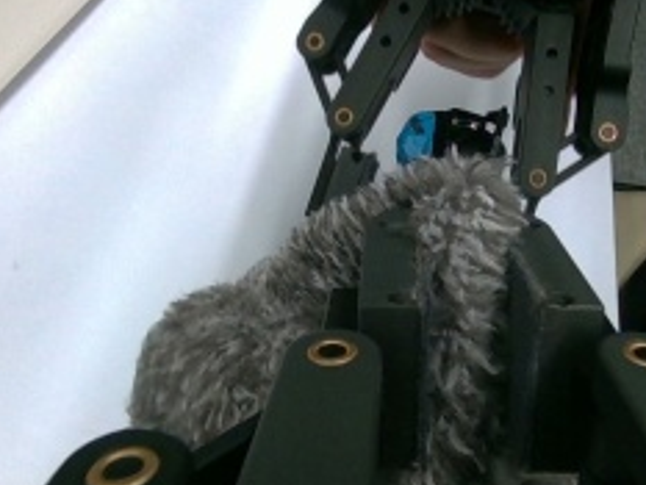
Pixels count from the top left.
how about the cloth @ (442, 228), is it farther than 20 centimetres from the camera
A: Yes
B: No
B: No
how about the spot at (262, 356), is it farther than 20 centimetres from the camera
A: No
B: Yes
A: No
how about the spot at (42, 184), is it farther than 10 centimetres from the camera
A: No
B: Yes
B: Yes
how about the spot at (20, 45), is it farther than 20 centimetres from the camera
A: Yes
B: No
A: Yes
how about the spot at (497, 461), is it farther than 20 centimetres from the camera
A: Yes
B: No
B: No
